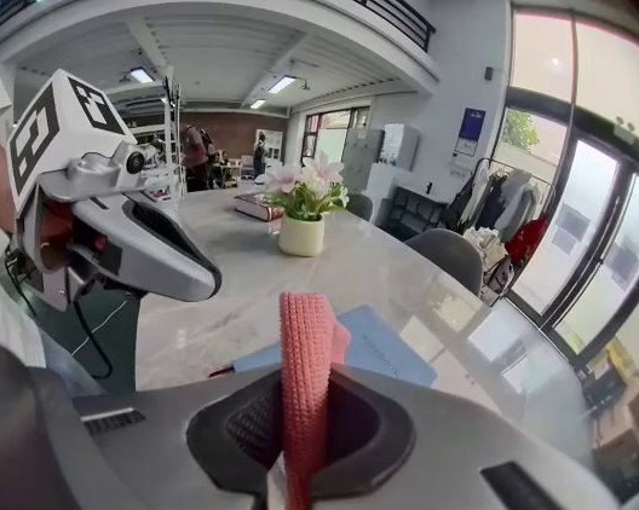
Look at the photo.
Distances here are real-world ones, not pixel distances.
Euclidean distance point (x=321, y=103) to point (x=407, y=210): 3.91 meters.
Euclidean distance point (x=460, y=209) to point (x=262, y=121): 5.73 meters.
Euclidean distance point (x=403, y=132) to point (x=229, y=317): 3.32 meters.
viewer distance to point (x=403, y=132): 2.45 meters.
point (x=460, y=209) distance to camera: 2.14 meters.
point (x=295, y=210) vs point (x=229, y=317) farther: Point (x=295, y=210).
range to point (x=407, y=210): 2.87 meters.
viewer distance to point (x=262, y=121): 4.86 meters.
